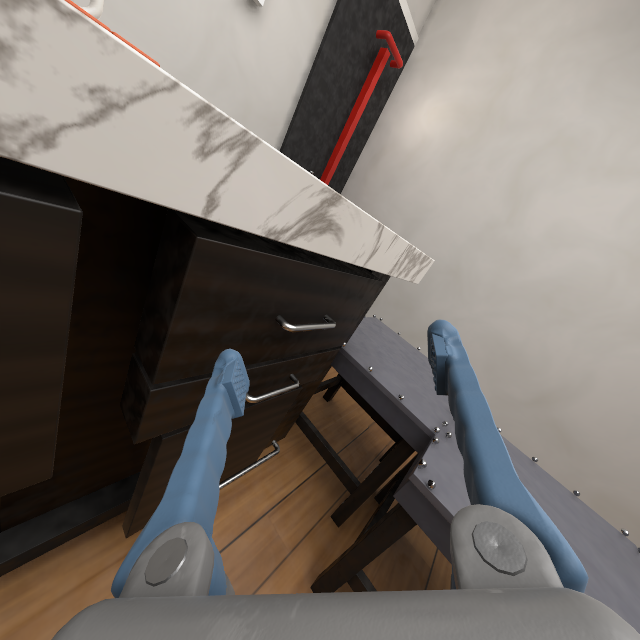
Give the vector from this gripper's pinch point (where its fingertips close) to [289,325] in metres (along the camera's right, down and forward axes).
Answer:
(-0.056, -0.016, 0.214)

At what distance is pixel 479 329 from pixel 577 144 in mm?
1164

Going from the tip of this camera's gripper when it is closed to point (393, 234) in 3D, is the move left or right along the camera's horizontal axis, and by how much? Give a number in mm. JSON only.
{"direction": "right", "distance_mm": 128}

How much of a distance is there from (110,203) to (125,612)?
0.412 metres

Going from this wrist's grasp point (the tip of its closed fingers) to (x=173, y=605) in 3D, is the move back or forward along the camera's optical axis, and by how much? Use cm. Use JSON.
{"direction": "back", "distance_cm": 12.9}

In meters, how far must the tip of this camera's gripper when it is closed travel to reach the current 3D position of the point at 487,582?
0.132

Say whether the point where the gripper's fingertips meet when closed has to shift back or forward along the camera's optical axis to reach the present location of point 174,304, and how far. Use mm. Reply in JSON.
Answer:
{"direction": "forward", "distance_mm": 94}

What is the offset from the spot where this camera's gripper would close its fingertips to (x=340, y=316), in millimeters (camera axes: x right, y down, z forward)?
(36, -32, 377)

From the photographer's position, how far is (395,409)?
0.743 m

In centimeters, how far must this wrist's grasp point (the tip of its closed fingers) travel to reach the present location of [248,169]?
17.9

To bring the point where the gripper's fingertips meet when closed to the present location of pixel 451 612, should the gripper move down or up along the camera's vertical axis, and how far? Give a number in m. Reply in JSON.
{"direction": "down", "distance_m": 0.021}

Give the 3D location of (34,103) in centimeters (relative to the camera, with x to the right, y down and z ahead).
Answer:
(-14.7, -11.2, 12.9)

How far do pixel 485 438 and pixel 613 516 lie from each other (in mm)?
2285

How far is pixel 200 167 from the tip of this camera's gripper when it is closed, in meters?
0.177

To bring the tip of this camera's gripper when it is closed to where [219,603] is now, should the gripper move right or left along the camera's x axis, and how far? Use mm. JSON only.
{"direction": "left", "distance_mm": 27}

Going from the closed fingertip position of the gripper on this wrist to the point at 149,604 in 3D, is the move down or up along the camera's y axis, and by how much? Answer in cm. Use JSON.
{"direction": "down", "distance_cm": 2.9}

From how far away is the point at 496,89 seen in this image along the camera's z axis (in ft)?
5.374

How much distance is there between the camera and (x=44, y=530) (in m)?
0.551

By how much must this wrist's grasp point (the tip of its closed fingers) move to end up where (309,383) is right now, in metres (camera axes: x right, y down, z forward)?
(-0.045, 0.192, 0.678)

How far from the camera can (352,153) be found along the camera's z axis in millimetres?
2110
